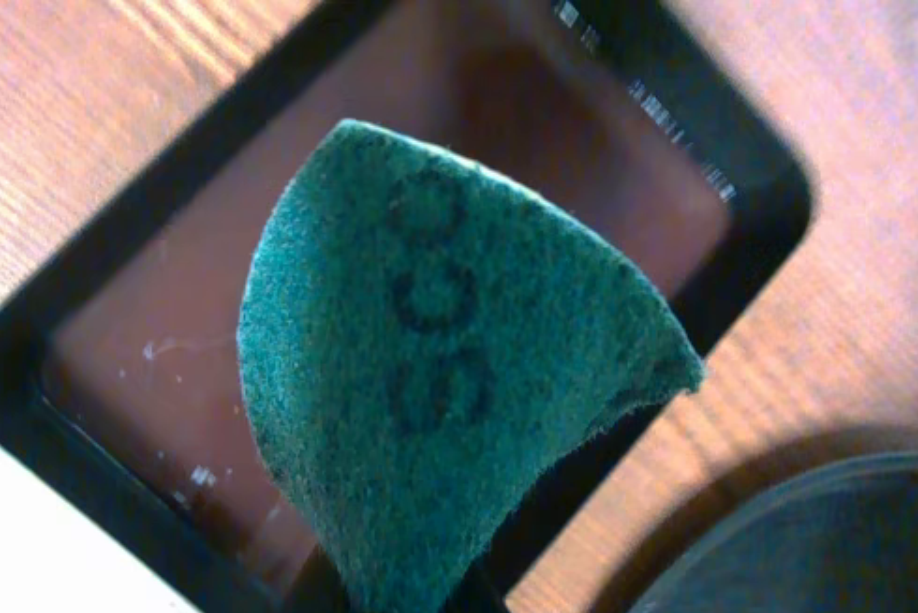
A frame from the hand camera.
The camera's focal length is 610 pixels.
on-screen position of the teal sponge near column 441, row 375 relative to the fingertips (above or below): above
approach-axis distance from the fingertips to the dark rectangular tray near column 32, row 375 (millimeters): 117
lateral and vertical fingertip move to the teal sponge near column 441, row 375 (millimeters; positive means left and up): [-7, 39]
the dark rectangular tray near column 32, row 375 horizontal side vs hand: left
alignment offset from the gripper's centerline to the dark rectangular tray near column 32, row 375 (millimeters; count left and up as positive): [127, -35]
